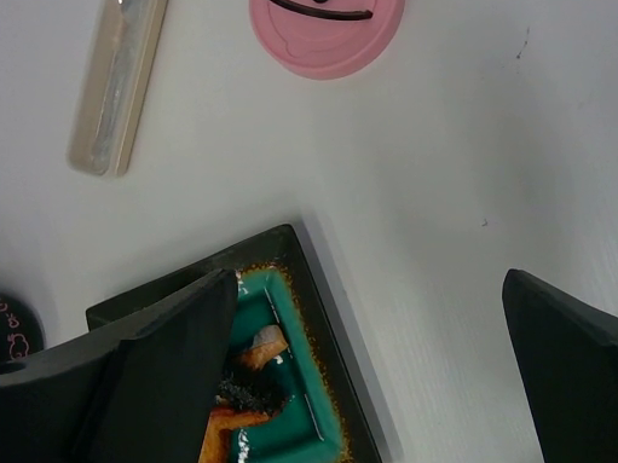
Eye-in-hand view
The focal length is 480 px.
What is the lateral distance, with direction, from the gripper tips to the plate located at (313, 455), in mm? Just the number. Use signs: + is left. 43
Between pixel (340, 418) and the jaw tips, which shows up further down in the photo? pixel (340, 418)
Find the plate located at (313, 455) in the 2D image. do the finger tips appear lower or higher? higher
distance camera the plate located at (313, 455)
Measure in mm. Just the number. 354
